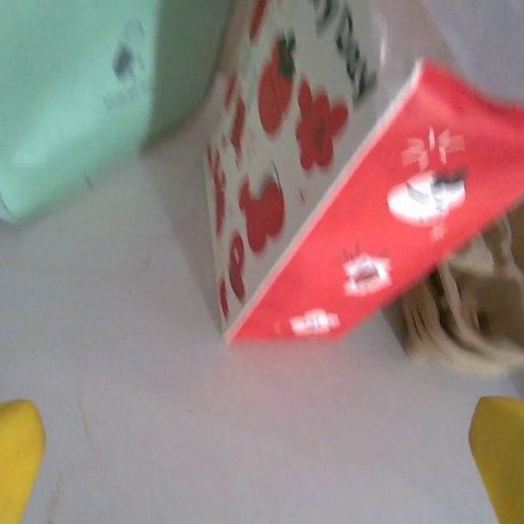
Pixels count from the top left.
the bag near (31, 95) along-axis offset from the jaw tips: 0.22 meters
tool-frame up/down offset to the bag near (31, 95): up: 0.05 meters
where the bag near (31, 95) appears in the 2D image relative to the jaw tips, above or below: above
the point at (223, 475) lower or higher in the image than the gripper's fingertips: lower
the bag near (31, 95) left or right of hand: left
